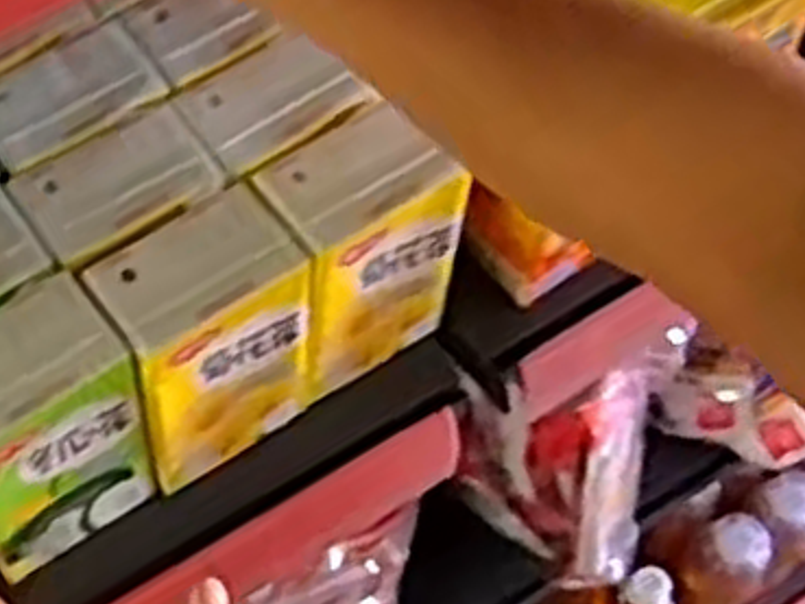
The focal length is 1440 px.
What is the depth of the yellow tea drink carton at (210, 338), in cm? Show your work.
Edges: (156, 227), (270, 434)
True size: about 8.3 cm
Size in pixels = sqrt((270 - 156)^2 + (434 - 227)^2) = 236 px
Distance = focal length * true size / size in pixels = 1440 * 8.3 / 236 = 50.6 cm
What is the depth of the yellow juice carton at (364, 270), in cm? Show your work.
Edges: (345, 121), (404, 351)
True size: about 8.6 cm
Size in pixels = sqrt((404 - 345)^2 + (351 - 121)^2) = 237 px
Distance = focal length * true size / size in pixels = 1440 * 8.6 / 237 = 52.3 cm
